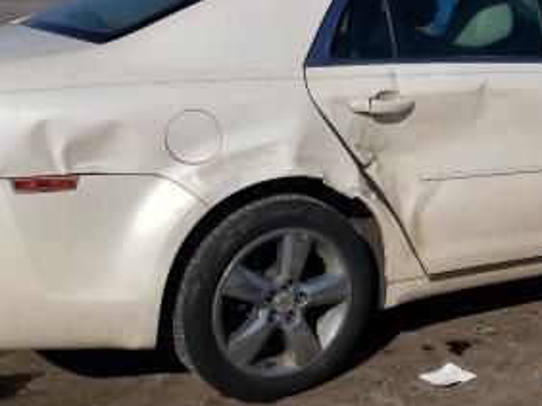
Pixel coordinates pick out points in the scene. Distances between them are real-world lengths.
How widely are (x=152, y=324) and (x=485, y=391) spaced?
126 centimetres

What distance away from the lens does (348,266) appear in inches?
144

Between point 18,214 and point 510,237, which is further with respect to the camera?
point 510,237

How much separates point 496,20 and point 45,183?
1.92 meters

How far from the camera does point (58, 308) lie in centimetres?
332

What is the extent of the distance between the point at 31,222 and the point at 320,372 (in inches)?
46.7

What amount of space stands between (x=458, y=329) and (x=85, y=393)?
157cm

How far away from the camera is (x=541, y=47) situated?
4005mm

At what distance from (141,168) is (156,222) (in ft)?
0.59

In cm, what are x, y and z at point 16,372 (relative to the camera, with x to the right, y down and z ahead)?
(-96, 64, 397)

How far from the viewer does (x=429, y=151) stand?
370cm

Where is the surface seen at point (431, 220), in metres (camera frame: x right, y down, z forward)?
(0.61, 0.07, 3.76)

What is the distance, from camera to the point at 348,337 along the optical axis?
3718 mm

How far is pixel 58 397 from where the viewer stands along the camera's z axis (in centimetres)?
375

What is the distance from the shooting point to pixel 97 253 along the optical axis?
3.30 m

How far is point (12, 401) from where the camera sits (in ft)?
12.2

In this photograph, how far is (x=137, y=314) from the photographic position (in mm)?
3374

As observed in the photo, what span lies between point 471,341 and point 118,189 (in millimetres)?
1707

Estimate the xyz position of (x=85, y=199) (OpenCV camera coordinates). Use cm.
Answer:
(-58, -1, 325)

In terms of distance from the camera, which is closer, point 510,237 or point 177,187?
point 177,187

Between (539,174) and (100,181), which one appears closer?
(100,181)
